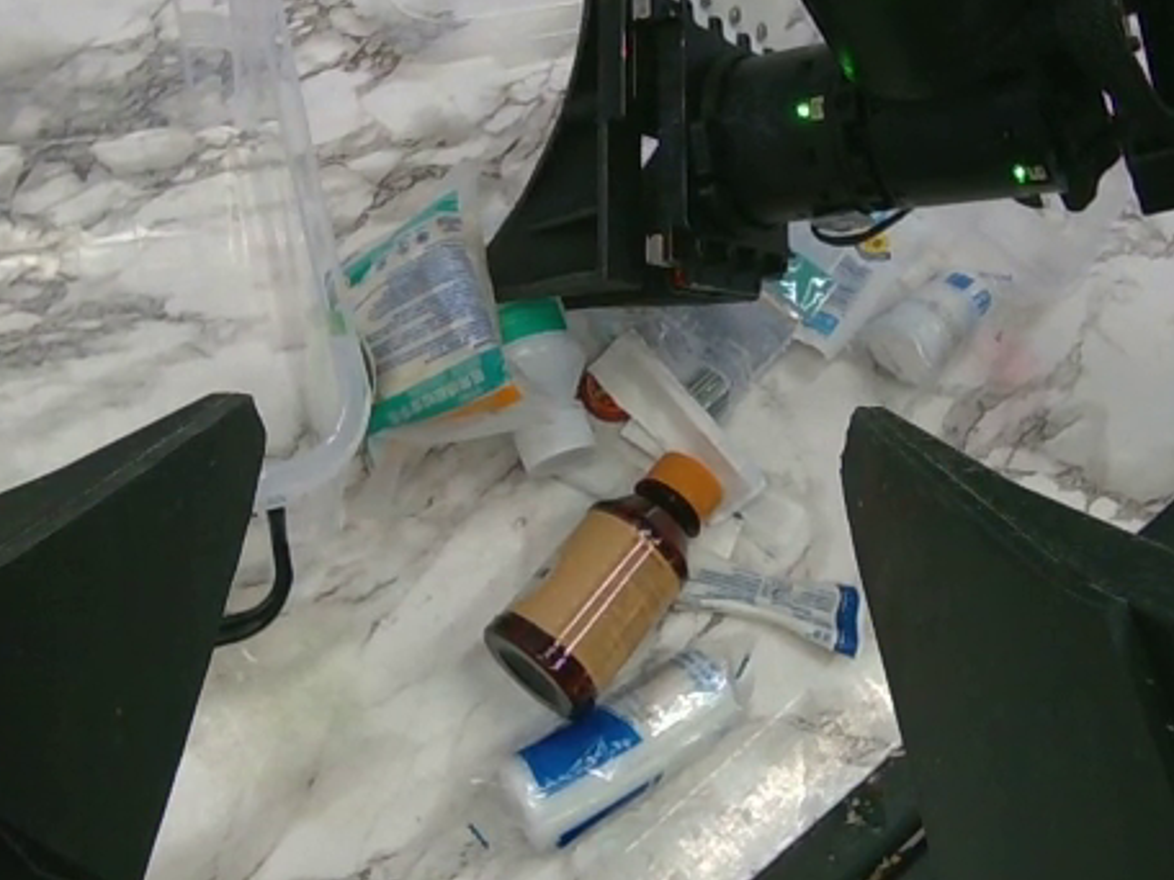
Prompt: If the arm adds an item to the right end of the row formed by the green-and-white packet at (x=423, y=310) and the blue-and-white gauze roll, which one does it go next to, the green-and-white packet at (x=423, y=310) or the blue-and-white gauze roll?
Response: the blue-and-white gauze roll

Prompt: To set a block down between the green-and-white packet at (x=423, y=310) and the blue-and-white gauze roll in the image, which side of the green-and-white packet at (x=423, y=310) should it go on, right or left?
Response: right

Prompt: Suppose a robot must pull the small sachet at (x=776, y=608), not push it, so it ends up further off-centre in the image. Which side of the small sachet at (x=776, y=608) should the gripper hold, left or right?
Response: right

